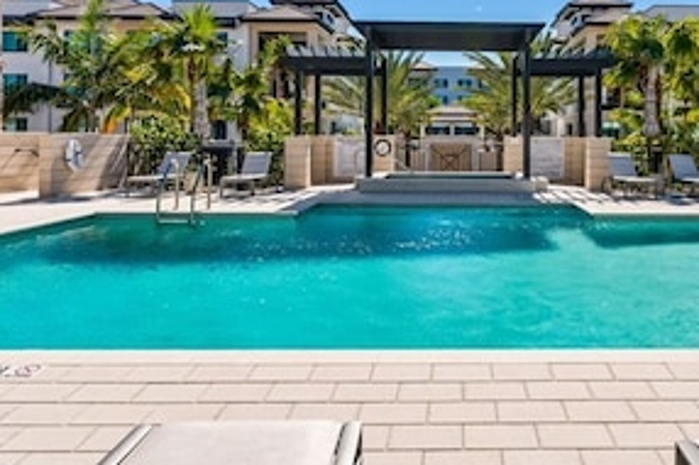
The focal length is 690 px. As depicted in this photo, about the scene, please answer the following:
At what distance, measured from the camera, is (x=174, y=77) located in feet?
67.4

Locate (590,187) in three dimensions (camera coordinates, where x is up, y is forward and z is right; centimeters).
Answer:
(119, 1764, 639)

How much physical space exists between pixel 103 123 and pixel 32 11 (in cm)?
2513

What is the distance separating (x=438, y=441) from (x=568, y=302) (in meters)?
4.34

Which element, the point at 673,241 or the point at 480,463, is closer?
the point at 480,463

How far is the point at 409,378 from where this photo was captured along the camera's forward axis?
14.5 ft

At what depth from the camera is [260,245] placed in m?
11.2

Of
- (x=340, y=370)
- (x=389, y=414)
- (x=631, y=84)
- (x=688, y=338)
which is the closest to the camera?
(x=389, y=414)

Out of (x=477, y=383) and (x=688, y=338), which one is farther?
(x=688, y=338)

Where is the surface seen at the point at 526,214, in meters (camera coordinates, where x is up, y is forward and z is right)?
(0.39, 13.90, 3.65)

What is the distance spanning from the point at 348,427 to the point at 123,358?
9.09 feet

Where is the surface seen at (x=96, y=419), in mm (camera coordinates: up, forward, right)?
(-922, 4031, -1258)

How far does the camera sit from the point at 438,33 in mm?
17229

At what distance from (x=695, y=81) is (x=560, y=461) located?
17.5 m

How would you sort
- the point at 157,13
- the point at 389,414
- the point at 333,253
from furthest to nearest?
1. the point at 157,13
2. the point at 333,253
3. the point at 389,414

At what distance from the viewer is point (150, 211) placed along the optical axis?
13791mm

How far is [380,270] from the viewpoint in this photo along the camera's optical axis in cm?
925

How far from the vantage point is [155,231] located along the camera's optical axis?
41.4ft

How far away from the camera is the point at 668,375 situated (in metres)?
4.20

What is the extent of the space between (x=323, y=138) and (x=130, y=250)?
9.63 m

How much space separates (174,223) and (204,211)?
843mm

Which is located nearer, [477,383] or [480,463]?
[480,463]

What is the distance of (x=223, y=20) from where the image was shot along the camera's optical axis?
123 feet
